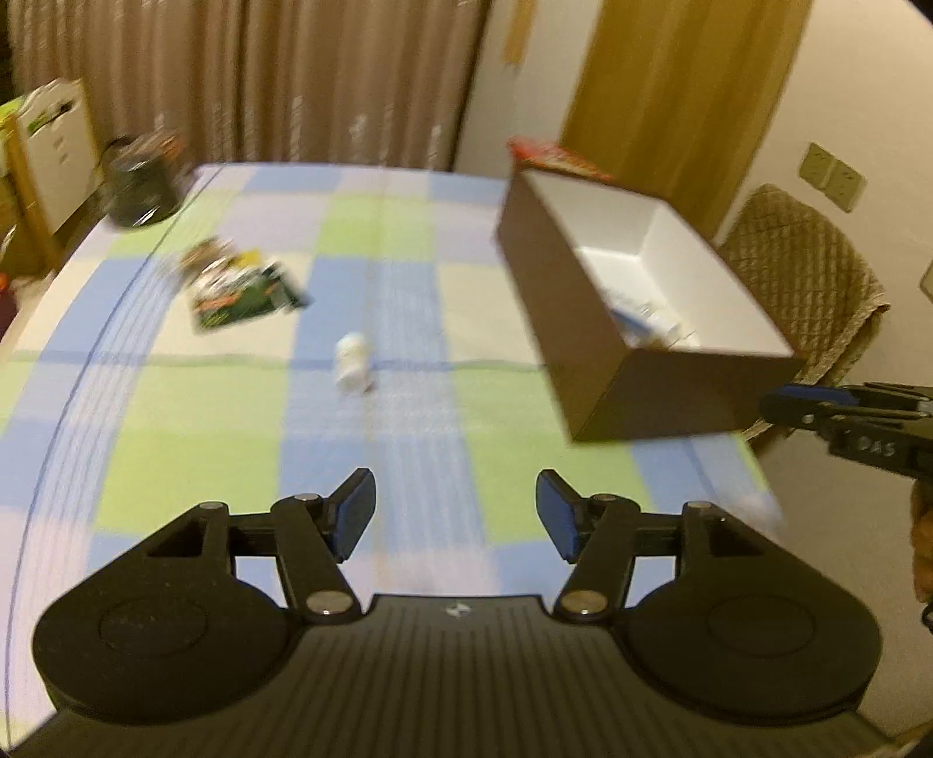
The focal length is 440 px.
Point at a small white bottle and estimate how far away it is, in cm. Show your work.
Position in the image: (353, 362)
Edges: (334, 363), (371, 362)
Span in the image = √((371 - 334)² + (363 - 362)²) = 37 px
True span ≈ 3.0 cm
Distance from the camera = focal length · true span / span in the image = 440 · 3.0 / 37 = 35.7 cm
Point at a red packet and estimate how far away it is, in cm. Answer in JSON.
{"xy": [554, 155], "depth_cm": 61.3}
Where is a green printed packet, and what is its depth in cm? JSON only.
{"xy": [245, 289], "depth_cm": 36.9}
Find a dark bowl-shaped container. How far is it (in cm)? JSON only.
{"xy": [143, 187], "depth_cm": 41.9}
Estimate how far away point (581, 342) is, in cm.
33.2
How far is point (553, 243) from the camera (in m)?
0.383
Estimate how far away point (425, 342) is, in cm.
40.1
